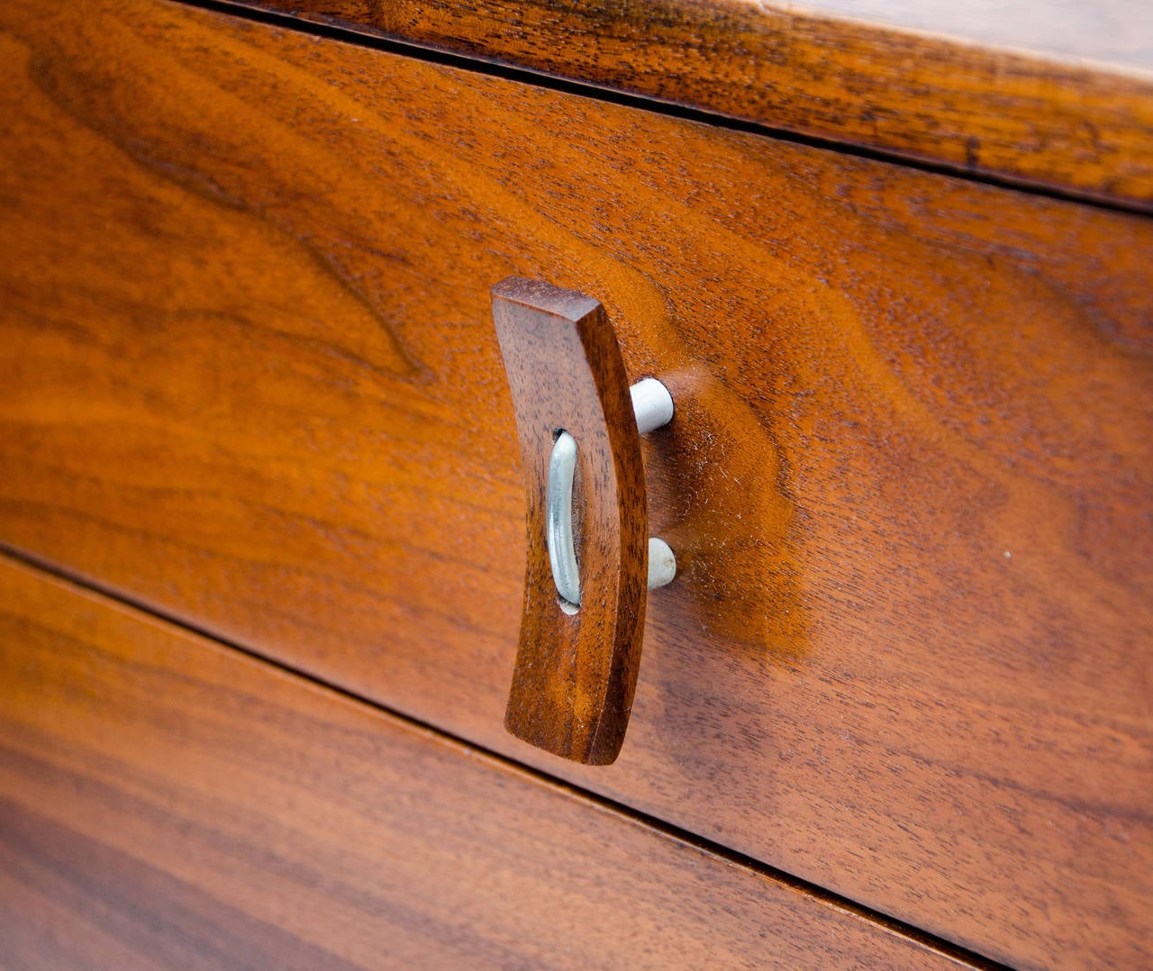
distance camera the curved wooden handle
A: 522 mm
B: 326 mm
C: 837 mm

B

what depth is the surface at (806, 255) at
A: 312 mm
B: 184 mm

A

Which would the camera see as farther away: the surface at (414, 22) or the surface at (503, 794)?
A: the surface at (414, 22)
B: the surface at (503, 794)

B

What depth would a depth sensor at the camera report for the surface at (768, 203)?
A: 312 mm
B: 215 mm
C: 656 mm
D: 453 mm

A

I'm wondering how far the curved wooden handle at (606, 522) is from the surface at (414, 22).
A: 158 mm
B: 239 mm
C: 69 mm
D: 104 mm

D

Kindly provide the distance between the surface at (806, 255) and the surface at (503, 794).
A: 669 mm
B: 326 mm
C: 159 mm

C

